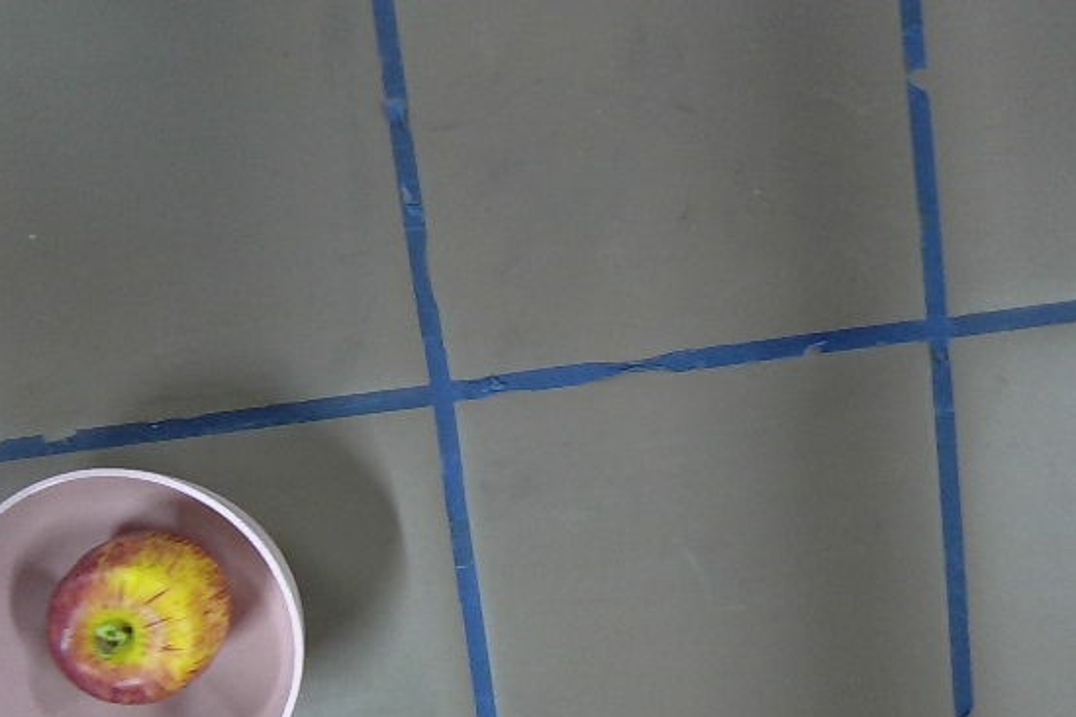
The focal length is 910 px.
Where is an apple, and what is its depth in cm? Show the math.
Position in the image: (144, 606)
Opposite edges: (81, 559), (197, 675)
Size in pixels = sqrt((197 - 81)**2 + (675 - 559)**2) = 164 px
Physical size ~ 6.8 cm
Depth = focal length * physical size / size in pixels = 910 * 6.8 / 164 = 37.7 cm
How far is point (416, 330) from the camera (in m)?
0.423
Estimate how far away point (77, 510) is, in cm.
41.2
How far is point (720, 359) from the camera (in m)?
0.427
